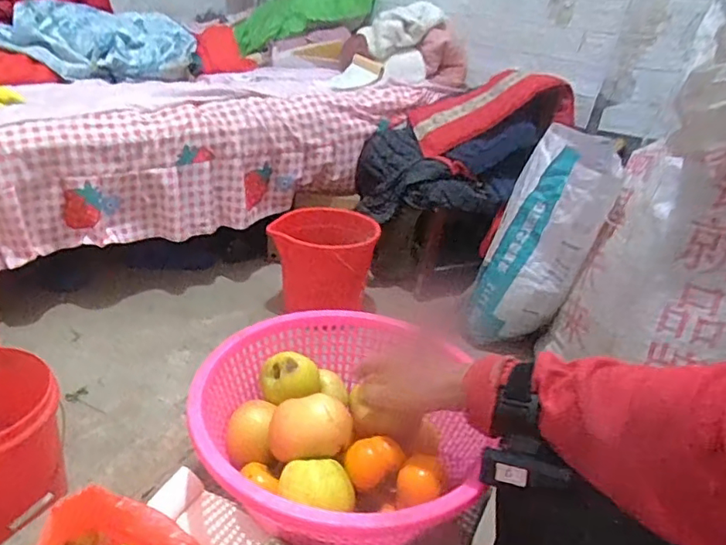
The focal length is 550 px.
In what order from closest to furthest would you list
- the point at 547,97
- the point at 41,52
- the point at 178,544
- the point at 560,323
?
the point at 178,544, the point at 560,323, the point at 547,97, the point at 41,52

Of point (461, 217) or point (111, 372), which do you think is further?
point (461, 217)

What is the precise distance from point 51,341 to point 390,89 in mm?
1262

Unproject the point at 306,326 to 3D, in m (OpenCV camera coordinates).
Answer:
(-0.072, 0.068, 0.678)

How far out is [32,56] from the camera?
169.4cm

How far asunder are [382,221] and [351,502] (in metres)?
1.193

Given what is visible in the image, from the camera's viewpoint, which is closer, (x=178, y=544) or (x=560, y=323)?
(x=178, y=544)

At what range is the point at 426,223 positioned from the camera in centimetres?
163.5

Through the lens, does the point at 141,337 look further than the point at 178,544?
Yes

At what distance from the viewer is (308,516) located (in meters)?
0.419

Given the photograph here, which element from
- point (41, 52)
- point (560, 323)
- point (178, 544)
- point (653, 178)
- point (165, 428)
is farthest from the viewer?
point (41, 52)

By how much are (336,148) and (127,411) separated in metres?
0.965

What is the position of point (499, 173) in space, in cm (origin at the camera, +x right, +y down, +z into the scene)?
(36.2, -26.3, 154.7)

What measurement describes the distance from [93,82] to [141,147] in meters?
0.568

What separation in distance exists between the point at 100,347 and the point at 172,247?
0.432 meters

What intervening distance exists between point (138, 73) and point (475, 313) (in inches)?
52.36

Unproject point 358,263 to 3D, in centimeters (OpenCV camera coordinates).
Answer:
(-1.5, -1.9, 137.6)

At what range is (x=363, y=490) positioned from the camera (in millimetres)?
519

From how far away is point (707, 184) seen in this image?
3.613 ft

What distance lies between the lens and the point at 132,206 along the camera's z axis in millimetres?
1411

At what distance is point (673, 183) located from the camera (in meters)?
1.120

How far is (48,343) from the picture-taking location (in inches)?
49.43

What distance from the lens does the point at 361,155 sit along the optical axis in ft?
5.554
